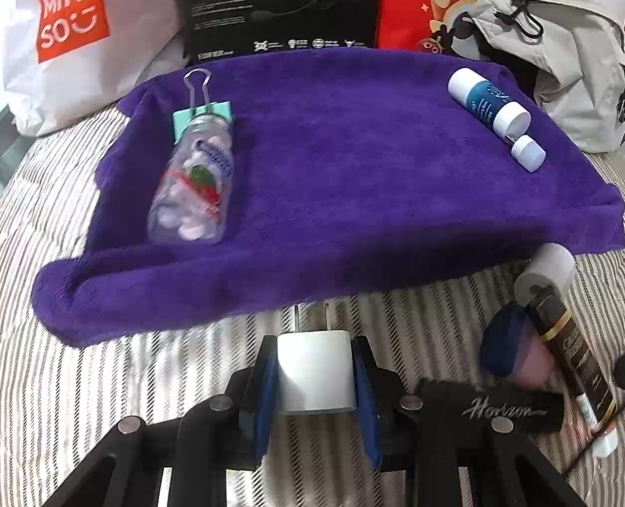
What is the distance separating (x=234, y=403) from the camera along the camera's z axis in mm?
74

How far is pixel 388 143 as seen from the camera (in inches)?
7.72

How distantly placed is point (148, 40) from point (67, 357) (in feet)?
0.979

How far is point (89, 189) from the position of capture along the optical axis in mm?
187

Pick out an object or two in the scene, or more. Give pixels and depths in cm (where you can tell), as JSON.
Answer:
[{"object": "clear bottle", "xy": [195, 185]}, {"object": "purple towel", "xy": [344, 181], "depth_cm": 17.4}, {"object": "white Miniso bag", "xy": [70, 23]}, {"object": "white plug adapter", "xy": [313, 377], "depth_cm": 9.5}, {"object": "teal binder clip", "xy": [198, 109], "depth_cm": 18.8}, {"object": "small white cap", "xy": [527, 153], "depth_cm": 17.9}]

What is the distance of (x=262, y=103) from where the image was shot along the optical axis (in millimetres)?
223

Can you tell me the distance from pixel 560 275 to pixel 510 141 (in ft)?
0.443

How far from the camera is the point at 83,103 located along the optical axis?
231 mm

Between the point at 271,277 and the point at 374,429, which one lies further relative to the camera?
the point at 271,277

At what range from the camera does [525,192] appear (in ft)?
0.578

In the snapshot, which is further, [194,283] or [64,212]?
[64,212]

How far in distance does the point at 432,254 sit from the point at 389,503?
10.5 centimetres

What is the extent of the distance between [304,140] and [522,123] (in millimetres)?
180

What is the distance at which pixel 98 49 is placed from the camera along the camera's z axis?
0.609 ft

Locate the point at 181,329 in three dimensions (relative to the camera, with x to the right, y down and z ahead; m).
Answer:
(-0.059, 0.034, 0.126)

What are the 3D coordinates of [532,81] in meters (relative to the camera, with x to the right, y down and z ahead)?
(0.255, -0.206, 0.245)

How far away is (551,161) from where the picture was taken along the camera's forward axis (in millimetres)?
191

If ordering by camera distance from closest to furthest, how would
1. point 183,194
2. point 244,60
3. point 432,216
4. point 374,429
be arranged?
point 374,429
point 183,194
point 432,216
point 244,60
